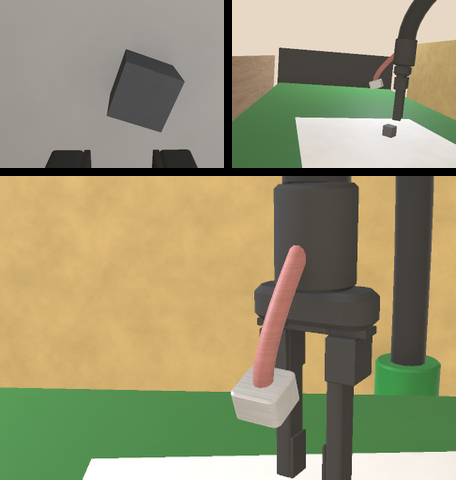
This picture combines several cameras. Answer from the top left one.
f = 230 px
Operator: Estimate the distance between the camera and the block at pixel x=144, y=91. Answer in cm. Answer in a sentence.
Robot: It's roughly 11.3 cm from the lens.
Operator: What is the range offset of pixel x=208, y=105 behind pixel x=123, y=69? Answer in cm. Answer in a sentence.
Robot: It's 3.6 cm deeper.
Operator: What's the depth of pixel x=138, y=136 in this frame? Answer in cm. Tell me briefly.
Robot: 15.6 cm from the camera.
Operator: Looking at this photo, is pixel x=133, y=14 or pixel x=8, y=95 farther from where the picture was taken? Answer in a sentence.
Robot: The more distant is pixel x=8, y=95.
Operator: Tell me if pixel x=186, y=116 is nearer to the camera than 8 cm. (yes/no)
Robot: No
